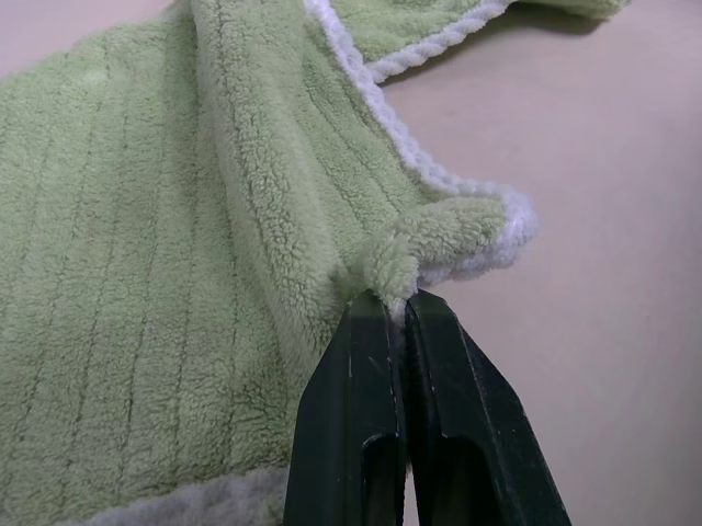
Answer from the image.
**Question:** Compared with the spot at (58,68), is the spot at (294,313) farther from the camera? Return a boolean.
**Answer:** False

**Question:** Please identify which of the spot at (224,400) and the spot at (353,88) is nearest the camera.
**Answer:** The spot at (224,400).

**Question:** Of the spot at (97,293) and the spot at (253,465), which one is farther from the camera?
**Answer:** The spot at (97,293).

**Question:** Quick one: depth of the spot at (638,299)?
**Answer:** Roughly 12 cm.

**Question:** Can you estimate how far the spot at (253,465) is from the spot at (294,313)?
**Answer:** Roughly 3 cm.

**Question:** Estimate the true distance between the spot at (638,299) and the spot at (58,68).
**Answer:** Roughly 21 cm.

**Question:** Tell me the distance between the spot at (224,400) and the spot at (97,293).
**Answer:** Roughly 5 cm.

